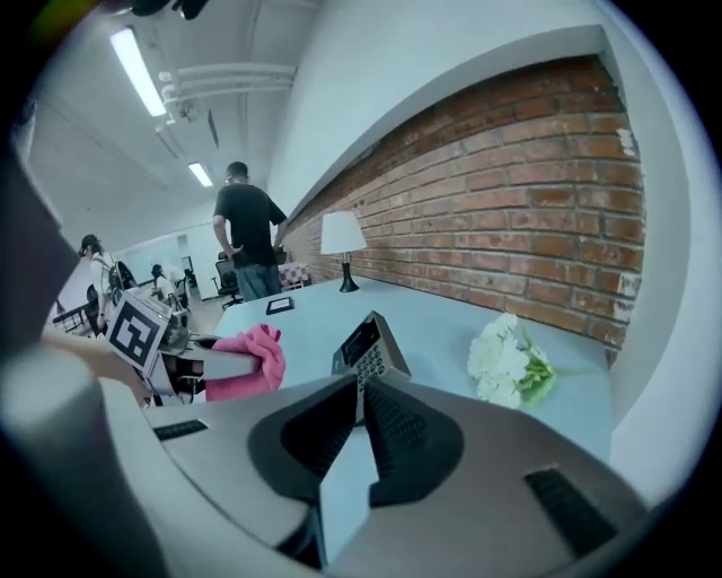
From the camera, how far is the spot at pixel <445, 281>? I'd estimate 22.5 in.
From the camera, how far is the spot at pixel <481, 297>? I'd estimate 18.2 in.
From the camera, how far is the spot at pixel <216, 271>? I'd estimate 140.2 in.
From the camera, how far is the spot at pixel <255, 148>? I'd estimate 91.4 in.
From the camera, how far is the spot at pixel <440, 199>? I'd estimate 19.8 in.
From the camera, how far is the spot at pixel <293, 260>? I'd estimate 115.9 in.
